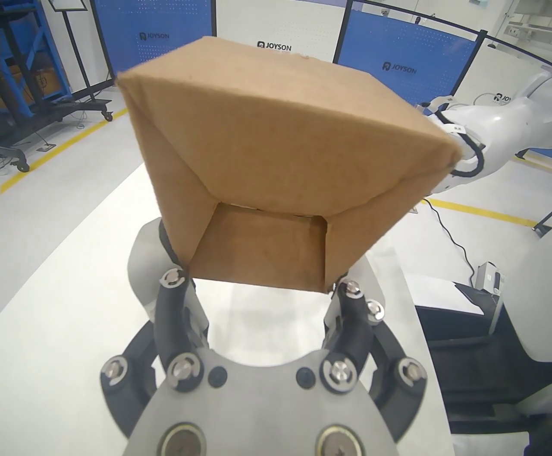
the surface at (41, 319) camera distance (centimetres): 24.4
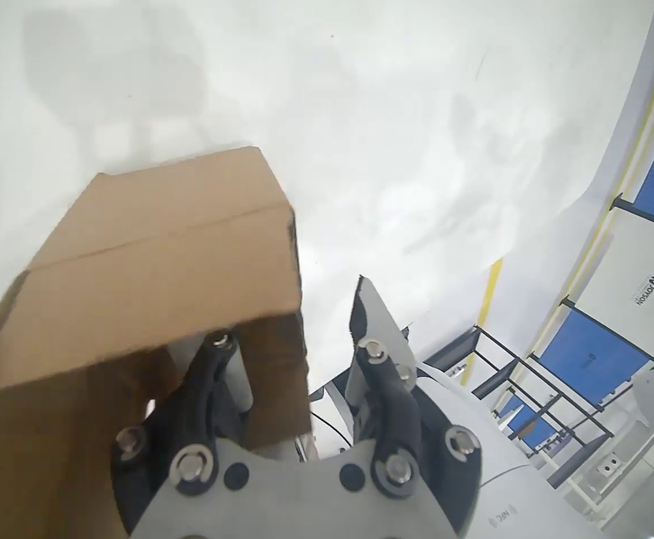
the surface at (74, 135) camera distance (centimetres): 10.8
